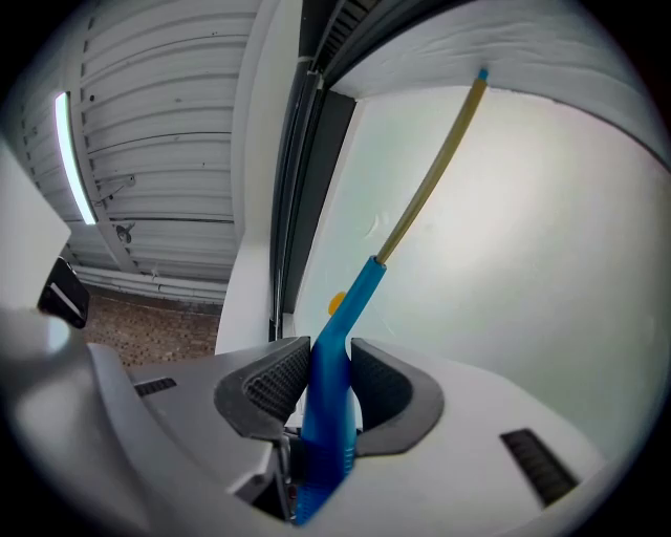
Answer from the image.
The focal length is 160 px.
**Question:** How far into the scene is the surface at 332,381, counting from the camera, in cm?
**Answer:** 6.6 centimeters

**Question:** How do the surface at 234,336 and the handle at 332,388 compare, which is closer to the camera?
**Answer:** the handle at 332,388

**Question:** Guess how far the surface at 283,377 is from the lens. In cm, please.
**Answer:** 5.4 centimeters

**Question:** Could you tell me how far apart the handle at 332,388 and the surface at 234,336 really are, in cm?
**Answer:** 72.2 centimeters

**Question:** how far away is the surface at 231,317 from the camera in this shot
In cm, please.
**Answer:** 63.1 centimeters

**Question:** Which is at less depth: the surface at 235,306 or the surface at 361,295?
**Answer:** the surface at 361,295

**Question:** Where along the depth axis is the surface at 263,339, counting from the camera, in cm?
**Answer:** 61.5 centimeters

